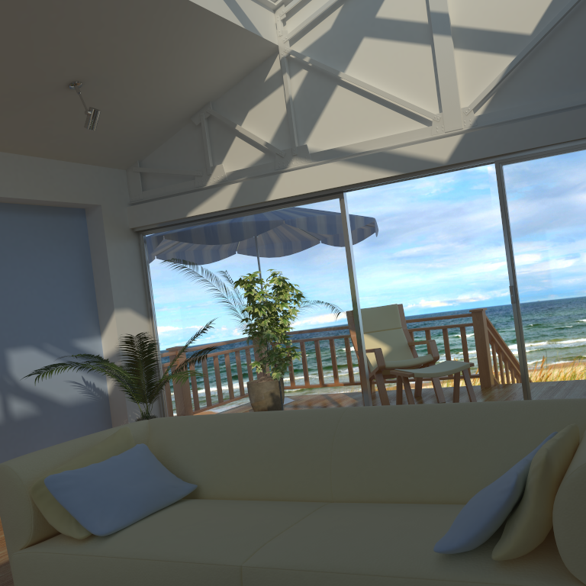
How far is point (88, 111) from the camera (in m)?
4.795
